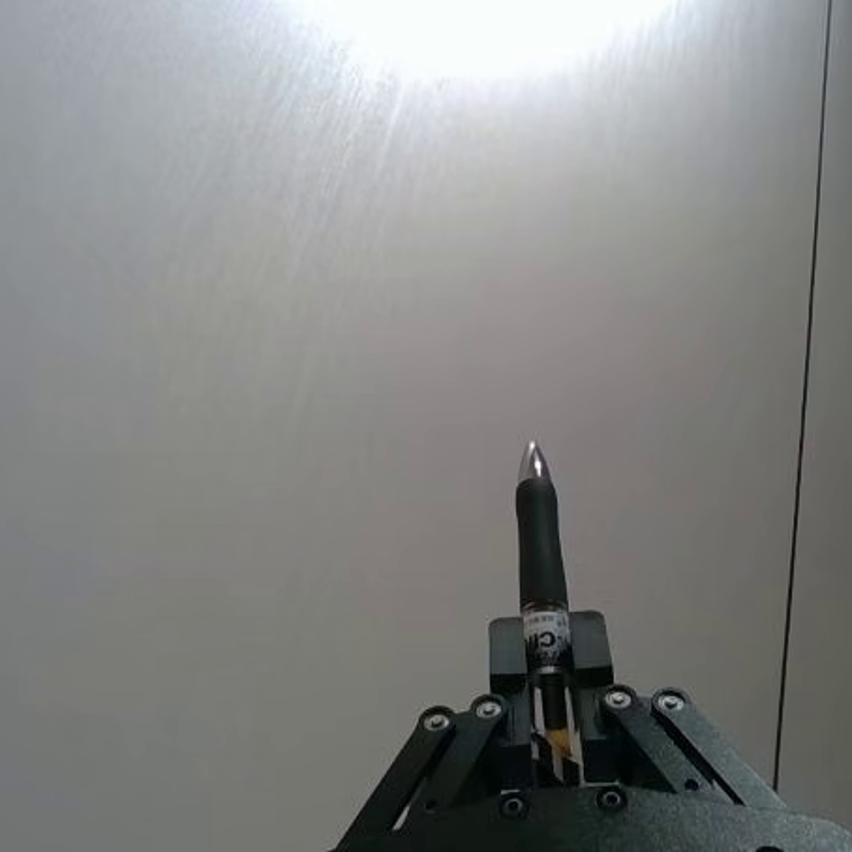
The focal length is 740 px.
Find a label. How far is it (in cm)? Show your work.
Location: (547, 627)
Endpoints: (545, 611), (550, 668)
Apparent span = sqrt((550 - 545)^2 + (668 - 611)^2) = 57 px
Real span ≈ 1.2 cm
Distance = focal length * real span / apparent span = 740 * 1.2 / 57 = 15.6 cm
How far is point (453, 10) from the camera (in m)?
0.536
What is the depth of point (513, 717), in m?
0.149
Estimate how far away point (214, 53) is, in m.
0.427
